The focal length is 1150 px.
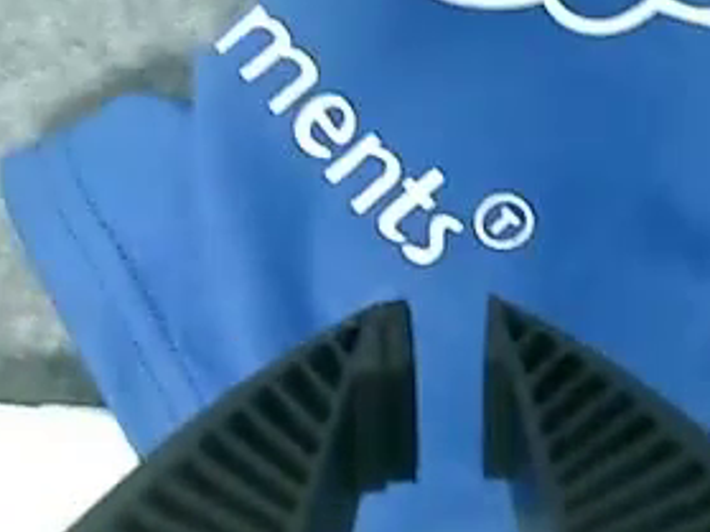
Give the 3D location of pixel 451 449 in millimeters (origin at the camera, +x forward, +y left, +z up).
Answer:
(241, -20, -38)

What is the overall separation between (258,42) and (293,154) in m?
0.024

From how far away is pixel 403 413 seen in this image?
0.407 ft

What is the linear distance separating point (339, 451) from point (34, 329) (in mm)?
178

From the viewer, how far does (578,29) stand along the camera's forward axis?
0.240 metres

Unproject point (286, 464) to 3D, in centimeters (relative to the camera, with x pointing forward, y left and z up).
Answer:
(10.7, 0.6, -1.8)

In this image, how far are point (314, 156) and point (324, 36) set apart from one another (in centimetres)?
2.5

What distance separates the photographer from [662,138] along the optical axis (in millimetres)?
238

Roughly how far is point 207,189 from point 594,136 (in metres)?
0.082

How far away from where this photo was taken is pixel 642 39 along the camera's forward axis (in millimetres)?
237

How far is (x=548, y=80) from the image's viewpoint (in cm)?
24.1

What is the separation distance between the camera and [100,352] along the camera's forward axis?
25.3cm

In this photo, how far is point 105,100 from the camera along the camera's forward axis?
0.270 meters

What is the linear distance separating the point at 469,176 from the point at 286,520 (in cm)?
15.2

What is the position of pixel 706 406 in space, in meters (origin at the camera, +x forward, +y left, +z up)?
(0.235, -0.072, -0.029)

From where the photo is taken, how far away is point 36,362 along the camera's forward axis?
0.276m

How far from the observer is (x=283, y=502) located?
10.2 centimetres

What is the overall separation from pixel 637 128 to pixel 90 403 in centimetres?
13.8
